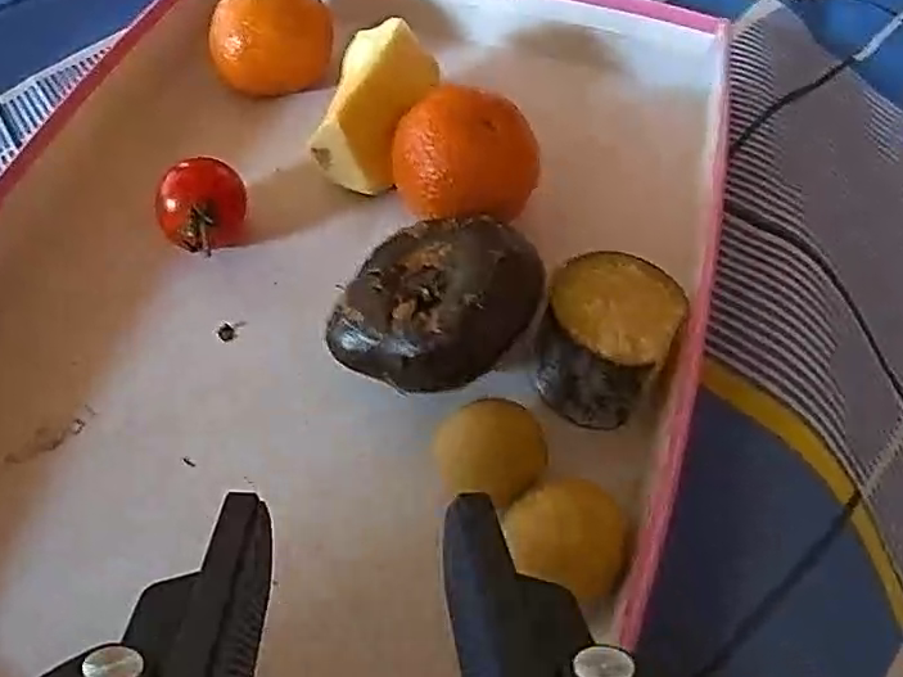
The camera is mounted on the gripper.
Suppose the small red fruit at (204, 199) is pushed on its left side, camera view. Does it slide toward the yellow fruit wedge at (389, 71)?
1: no
2: yes
2
If you read the image row by row starting at the bottom edge, which of the dark brown fruit at (433, 308) or the small red fruit at (204, 199) comes up first?
1: the small red fruit
2: the dark brown fruit
2
In a selfie-style mirrored version of this photo, is the small red fruit at (204, 199) on the right side?
1: no
2: yes
2
